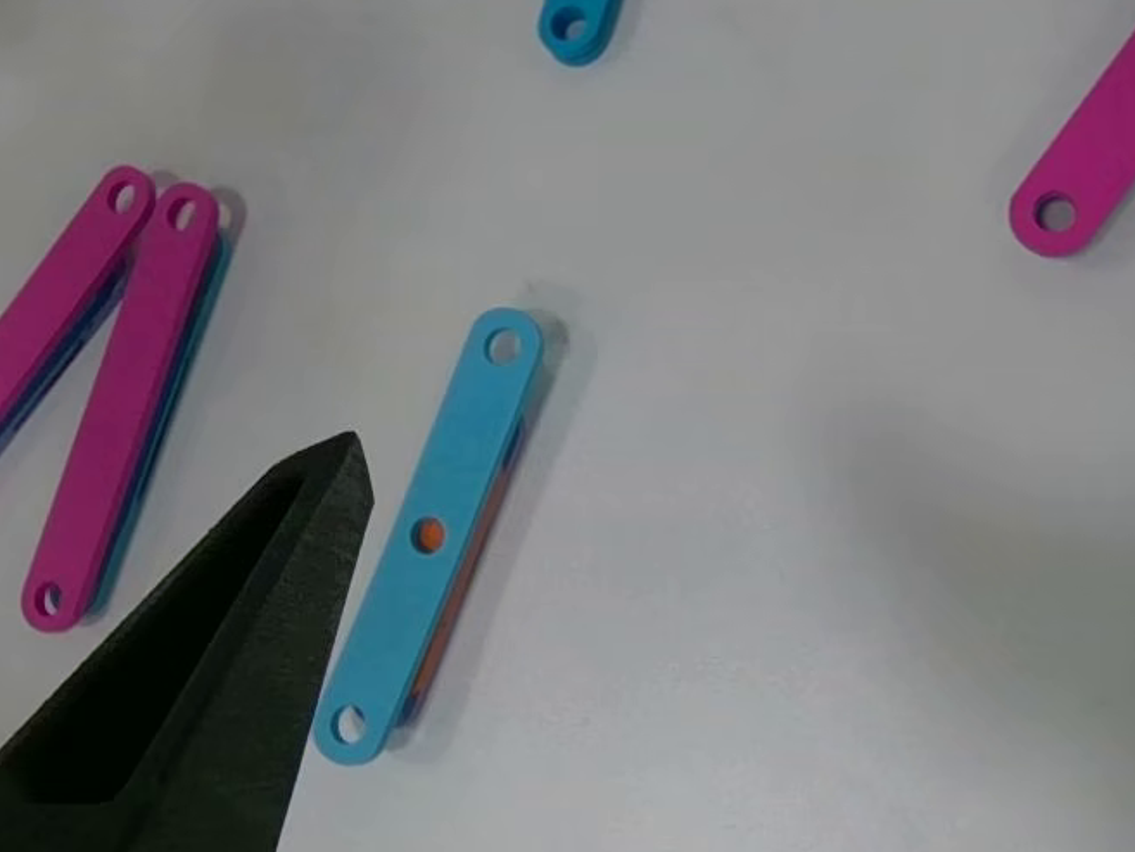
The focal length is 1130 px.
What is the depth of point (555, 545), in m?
0.28
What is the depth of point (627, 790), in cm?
26.7
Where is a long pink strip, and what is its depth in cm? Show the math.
Position in the image: (121, 415)
Endpoints: (48, 630), (196, 185)
Size in pixels = √((196 − 48)² + (630 − 185)²) = 469 px
True size ≈ 12.8 cm
Distance from the camera = focal length × true size / size in pixels = 1130 × 12.8 / 469 = 30.8 cm
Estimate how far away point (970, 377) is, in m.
0.26
